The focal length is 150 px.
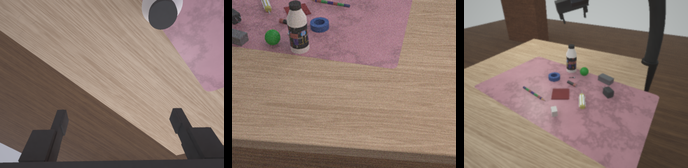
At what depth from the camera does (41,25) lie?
14.05 inches

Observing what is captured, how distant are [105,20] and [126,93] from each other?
21.1cm

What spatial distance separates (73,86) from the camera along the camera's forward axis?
166.6 centimetres

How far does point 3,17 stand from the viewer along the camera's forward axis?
36.4 cm

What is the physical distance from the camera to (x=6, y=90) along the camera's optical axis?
79.13 inches

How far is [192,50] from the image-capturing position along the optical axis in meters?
0.320

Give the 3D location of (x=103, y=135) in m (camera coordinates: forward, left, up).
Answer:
(2.222, 0.124, -0.753)

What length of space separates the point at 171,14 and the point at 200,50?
0.196 m

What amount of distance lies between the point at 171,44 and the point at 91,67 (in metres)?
0.205

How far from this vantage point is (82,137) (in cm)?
241.1

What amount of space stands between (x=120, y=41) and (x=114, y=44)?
17 millimetres

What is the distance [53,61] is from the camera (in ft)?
1.389

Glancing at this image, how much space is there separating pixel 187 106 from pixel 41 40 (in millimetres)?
431

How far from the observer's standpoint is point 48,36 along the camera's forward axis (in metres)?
0.373

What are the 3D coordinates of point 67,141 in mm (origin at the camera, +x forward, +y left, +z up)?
(2646, 788, -1018)

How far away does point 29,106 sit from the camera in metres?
2.138

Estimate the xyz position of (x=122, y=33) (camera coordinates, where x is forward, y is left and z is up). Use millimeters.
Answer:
(329, -22, 109)
